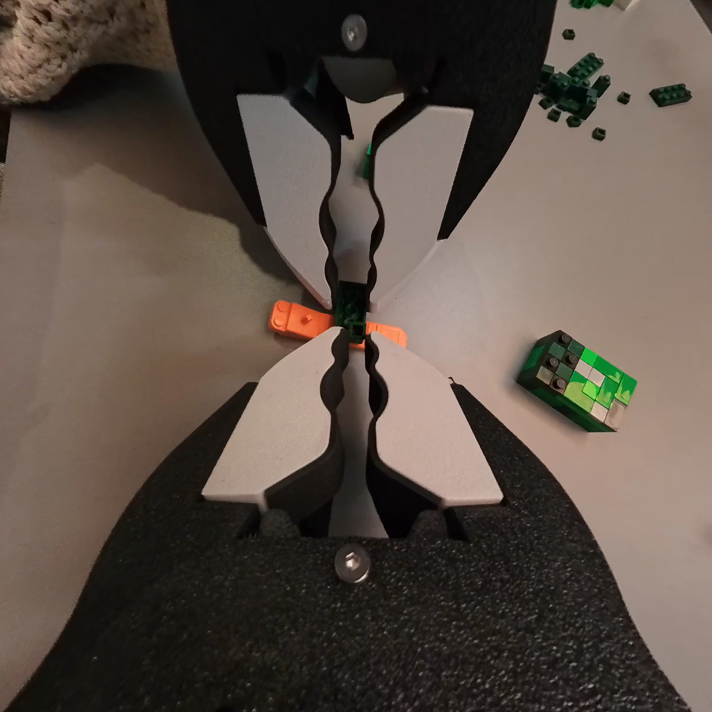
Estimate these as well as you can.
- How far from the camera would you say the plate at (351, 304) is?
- 15.6 centimetres
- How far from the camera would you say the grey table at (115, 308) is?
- 15.6 centimetres
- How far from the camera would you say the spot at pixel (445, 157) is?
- 9.2 centimetres
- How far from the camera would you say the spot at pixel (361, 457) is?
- 15.0 centimetres
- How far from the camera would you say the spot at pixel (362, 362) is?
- 16.3 centimetres
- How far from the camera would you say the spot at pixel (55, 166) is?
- 17.4 centimetres
